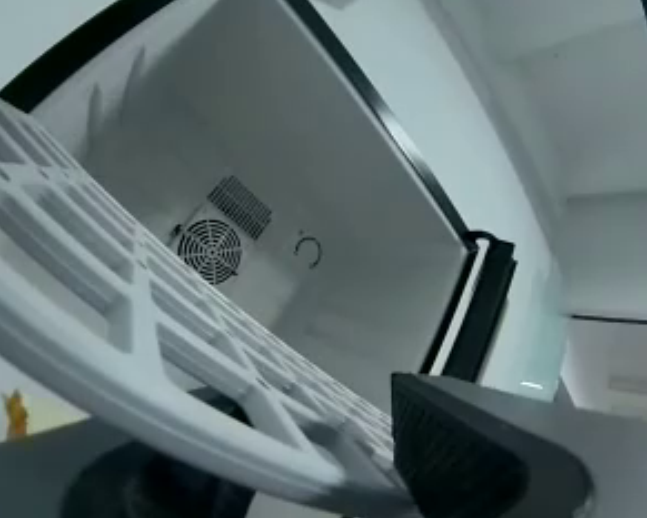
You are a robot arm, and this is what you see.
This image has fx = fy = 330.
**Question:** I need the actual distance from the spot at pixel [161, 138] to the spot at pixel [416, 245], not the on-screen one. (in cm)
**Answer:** 33.9

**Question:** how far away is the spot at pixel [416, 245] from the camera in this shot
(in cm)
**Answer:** 41.4

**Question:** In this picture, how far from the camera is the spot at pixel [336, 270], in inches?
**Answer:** 19.9

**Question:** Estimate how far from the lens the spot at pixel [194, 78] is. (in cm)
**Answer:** 34.4

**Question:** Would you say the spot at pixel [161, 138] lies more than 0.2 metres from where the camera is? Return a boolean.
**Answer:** True

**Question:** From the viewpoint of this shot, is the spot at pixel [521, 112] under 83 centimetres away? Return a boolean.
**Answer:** False

